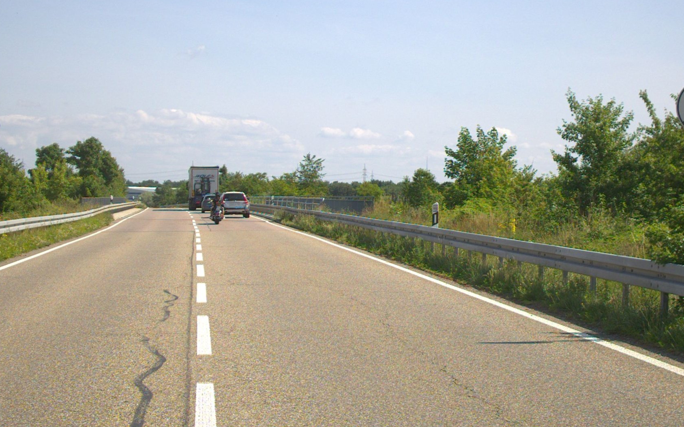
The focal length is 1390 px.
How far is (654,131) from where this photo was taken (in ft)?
125

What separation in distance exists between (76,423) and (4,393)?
1.53 meters

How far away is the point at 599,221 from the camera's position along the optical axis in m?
35.9

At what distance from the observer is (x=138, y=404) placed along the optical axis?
989 cm

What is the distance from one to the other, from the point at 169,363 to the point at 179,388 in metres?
1.57

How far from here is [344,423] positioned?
9.18 m

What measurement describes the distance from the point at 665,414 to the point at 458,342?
4526 millimetres

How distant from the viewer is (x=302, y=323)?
15902mm

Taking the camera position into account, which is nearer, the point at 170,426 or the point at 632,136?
the point at 170,426

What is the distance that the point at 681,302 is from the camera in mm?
14455

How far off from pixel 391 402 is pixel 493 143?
163 feet

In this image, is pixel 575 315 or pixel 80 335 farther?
pixel 575 315

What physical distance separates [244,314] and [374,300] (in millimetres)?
2708

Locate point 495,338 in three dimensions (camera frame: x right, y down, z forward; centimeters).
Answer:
(158, 127, 1430)

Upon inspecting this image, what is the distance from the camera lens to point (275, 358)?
12550 mm

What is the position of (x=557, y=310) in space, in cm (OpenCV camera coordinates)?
(266, 119, 1712)

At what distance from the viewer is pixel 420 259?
28424 millimetres

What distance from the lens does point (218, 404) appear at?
32.3 ft

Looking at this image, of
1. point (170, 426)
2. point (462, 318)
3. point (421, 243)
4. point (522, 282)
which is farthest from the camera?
point (421, 243)

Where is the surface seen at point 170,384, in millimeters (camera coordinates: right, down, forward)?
(-1343, 1328, 10881)

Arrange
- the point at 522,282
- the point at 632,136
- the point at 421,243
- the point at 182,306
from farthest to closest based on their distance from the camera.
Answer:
the point at 632,136 > the point at 421,243 > the point at 522,282 > the point at 182,306

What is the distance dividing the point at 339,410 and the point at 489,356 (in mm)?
3277

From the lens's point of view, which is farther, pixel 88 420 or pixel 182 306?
pixel 182 306
